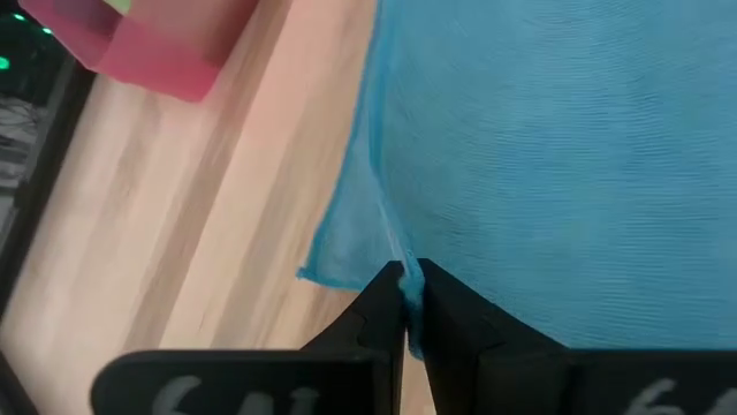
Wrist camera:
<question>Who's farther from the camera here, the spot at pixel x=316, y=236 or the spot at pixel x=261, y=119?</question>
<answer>the spot at pixel x=261, y=119</answer>
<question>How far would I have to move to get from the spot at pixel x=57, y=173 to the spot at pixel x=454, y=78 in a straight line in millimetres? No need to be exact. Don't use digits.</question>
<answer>three hundred eighty-eight millimetres</answer>
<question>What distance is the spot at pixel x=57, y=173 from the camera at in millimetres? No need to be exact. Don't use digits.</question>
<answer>three hundred fifty-five millimetres</answer>
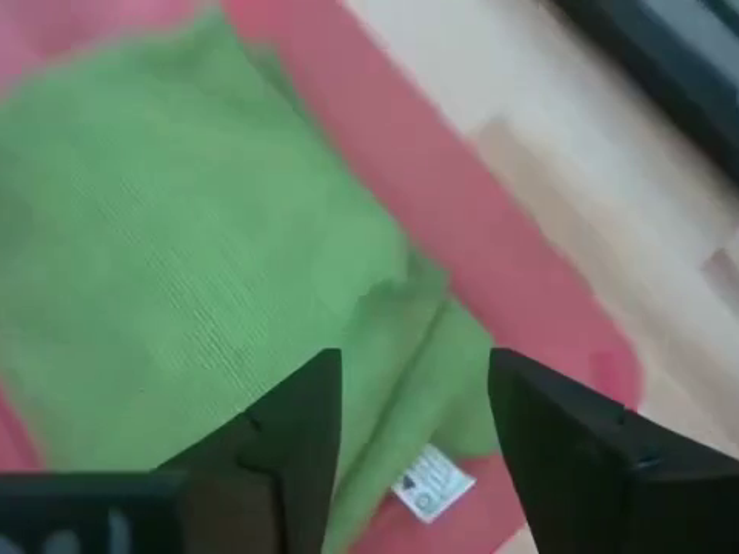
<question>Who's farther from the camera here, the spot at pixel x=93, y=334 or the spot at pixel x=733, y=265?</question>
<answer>the spot at pixel x=733, y=265</answer>
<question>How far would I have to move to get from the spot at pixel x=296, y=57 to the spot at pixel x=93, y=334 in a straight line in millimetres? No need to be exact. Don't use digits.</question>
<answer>one hundred fifty-two millimetres</answer>
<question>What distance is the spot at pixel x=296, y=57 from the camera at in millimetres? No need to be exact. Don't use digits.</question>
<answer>two hundred thirty-six millimetres</answer>
